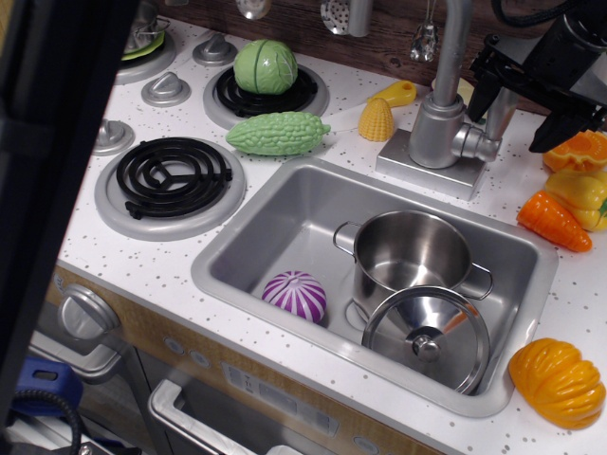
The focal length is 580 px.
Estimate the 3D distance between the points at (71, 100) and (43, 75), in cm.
0.9
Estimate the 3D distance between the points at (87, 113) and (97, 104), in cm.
0.3
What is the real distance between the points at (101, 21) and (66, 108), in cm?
2.2
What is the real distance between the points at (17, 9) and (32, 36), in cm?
1.0
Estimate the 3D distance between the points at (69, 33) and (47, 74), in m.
0.010
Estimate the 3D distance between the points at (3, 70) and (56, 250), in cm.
4.8
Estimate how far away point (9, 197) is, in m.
0.137
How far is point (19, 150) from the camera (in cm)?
13.2
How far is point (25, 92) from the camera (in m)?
0.125
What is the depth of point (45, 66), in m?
0.125
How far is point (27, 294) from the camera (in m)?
0.157
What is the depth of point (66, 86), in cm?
13.1
